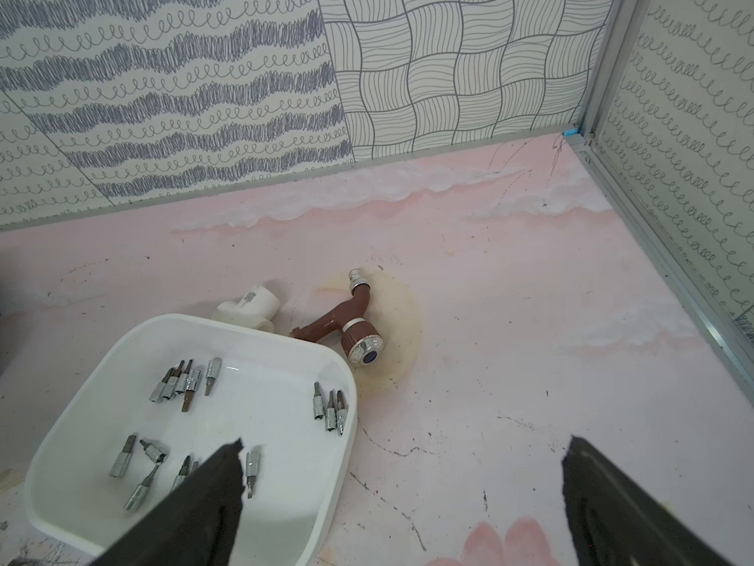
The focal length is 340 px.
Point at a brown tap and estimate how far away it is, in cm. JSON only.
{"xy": [361, 340], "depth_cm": 32.7}
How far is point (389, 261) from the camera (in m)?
0.427
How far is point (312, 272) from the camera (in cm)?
42.9
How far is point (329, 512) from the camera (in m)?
0.241
